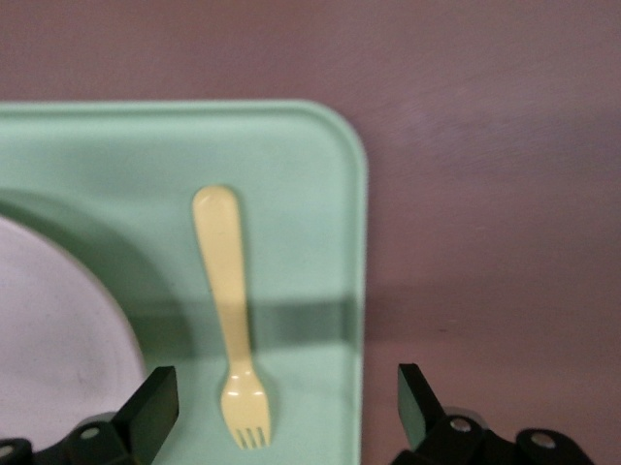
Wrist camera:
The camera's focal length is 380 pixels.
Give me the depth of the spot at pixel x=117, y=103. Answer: Approximately 7.1 inches.
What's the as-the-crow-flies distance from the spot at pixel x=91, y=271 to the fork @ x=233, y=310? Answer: Approximately 3.0 inches.
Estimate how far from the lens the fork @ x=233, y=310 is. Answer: Approximately 7.9 inches.
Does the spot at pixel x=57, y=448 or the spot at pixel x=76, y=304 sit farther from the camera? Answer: The spot at pixel x=76, y=304.
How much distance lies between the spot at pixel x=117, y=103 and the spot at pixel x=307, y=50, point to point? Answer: Approximately 3.7 inches.
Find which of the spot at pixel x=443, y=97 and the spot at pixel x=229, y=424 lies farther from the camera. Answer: The spot at pixel x=229, y=424.
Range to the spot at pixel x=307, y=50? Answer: Approximately 7.0 inches.
